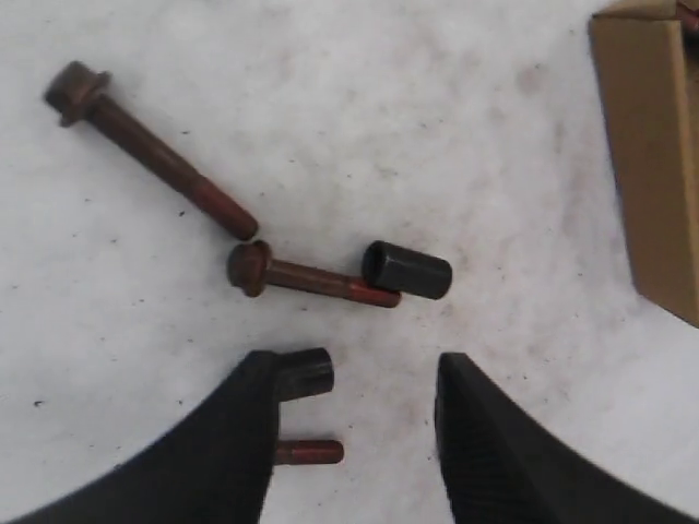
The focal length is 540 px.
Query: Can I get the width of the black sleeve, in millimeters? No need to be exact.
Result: 17 mm
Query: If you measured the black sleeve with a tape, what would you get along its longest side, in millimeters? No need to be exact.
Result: 37 mm
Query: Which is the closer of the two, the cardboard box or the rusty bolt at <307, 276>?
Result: The rusty bolt
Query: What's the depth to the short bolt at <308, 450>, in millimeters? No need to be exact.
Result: 228 mm
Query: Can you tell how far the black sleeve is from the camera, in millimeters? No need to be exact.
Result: 210 mm
